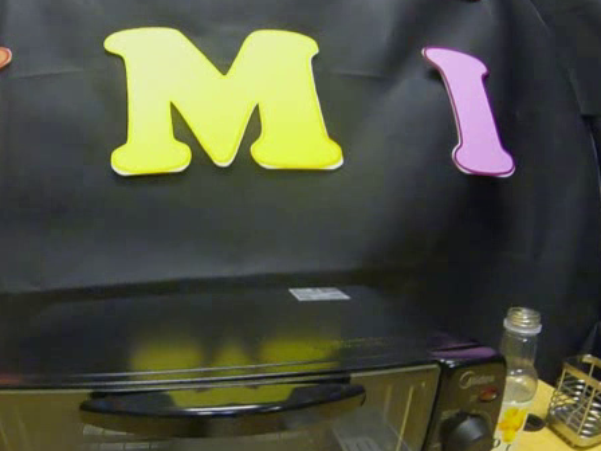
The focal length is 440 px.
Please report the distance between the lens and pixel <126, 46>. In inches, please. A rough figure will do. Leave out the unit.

21

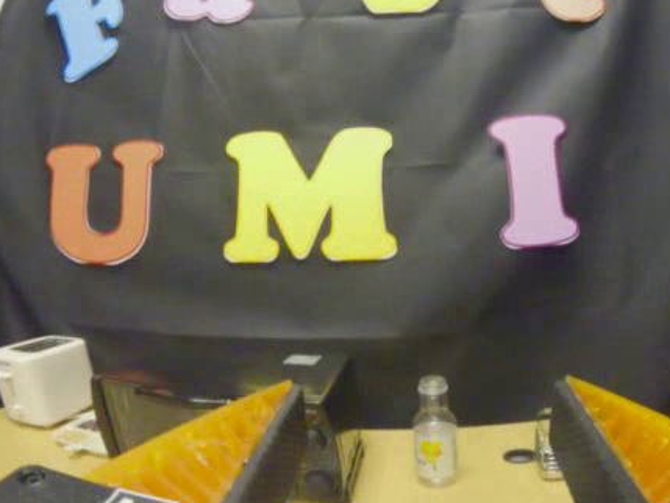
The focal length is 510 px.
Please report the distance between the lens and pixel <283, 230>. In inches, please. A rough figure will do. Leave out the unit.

40

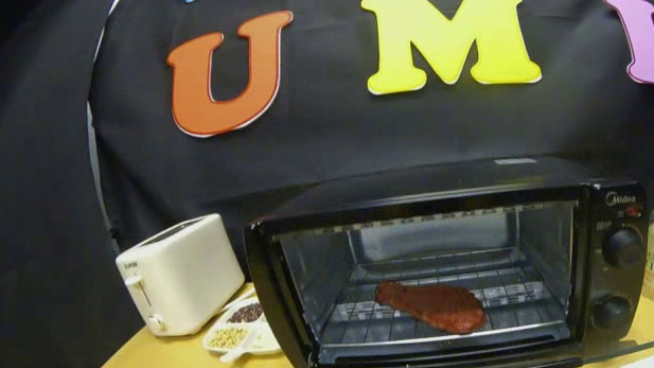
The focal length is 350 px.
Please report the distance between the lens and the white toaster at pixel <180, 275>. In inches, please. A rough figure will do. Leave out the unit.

18

